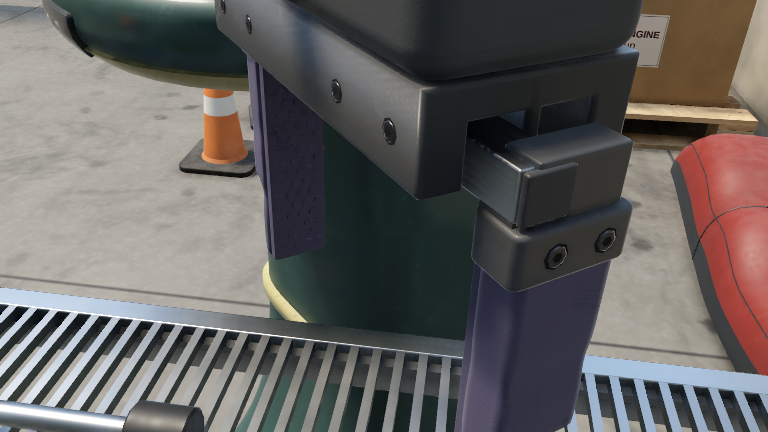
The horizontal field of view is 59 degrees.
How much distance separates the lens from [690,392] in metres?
0.443

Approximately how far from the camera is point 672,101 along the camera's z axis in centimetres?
268.9

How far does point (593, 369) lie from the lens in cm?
45.9

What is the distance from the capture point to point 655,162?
257.2 centimetres

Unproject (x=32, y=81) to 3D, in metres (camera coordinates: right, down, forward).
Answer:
(-1.620, -0.620, 3.112)

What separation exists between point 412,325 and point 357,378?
0.204 metres

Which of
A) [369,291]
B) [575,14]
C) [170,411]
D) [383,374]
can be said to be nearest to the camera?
[575,14]

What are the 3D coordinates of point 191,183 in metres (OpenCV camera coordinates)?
(-0.662, -0.112, 2.323)

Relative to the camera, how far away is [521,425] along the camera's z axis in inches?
5.26

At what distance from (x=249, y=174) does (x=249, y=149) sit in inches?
6.98

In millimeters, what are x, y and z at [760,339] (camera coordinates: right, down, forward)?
(847, 278, 1518)

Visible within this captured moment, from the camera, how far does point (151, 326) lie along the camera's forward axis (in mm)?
489

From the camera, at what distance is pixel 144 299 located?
1775 mm

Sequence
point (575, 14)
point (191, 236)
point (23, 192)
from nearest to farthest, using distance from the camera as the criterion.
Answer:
point (575, 14) → point (191, 236) → point (23, 192)

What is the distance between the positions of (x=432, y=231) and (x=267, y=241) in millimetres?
402

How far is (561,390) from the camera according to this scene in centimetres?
13.5

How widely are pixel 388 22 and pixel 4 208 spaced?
2371 millimetres

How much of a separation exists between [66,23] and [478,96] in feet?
1.316

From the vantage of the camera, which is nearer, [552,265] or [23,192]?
[552,265]

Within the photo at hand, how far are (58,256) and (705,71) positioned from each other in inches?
93.77

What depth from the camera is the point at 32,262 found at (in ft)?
6.237

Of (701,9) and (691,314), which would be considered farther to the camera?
(701,9)

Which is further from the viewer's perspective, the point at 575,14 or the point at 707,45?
the point at 707,45
